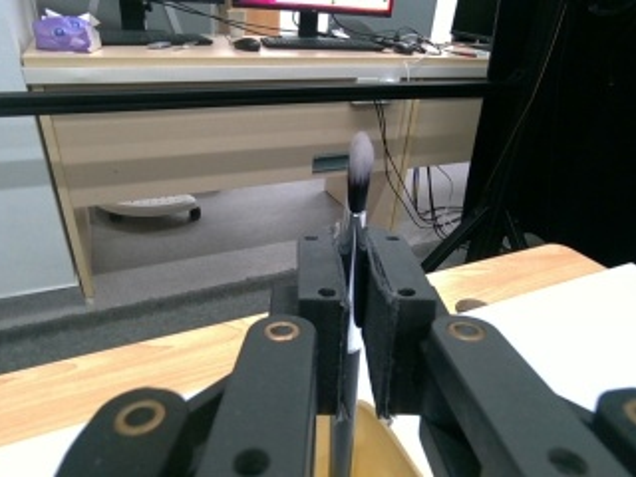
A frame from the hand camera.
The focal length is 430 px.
> Work out how far the spot at column 456, row 297 is from the spot at column 535, row 193. I need it in meters. Format: JSON
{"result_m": 1.21}
> Work out how far the spot at column 163, row 311 is from the spot at column 209, row 354. I need it in meters. Format: JSON
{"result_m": 1.05}
> Work out how far the spot at column 561, row 36 is from the spot at column 66, row 394. I need it in meters. Format: JSON
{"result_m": 1.50}
> How far does the camera sit from the spot at column 561, row 36? I need it in meters. Format: JSON
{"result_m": 1.28}
> The spot at column 551, row 171 or the spot at column 209, row 354: which one is farther away from the camera? Format: JSON
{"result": "spot at column 551, row 171"}
> depth of the spot at column 535, row 193
I need it in meters. Format: JSON
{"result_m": 1.55}
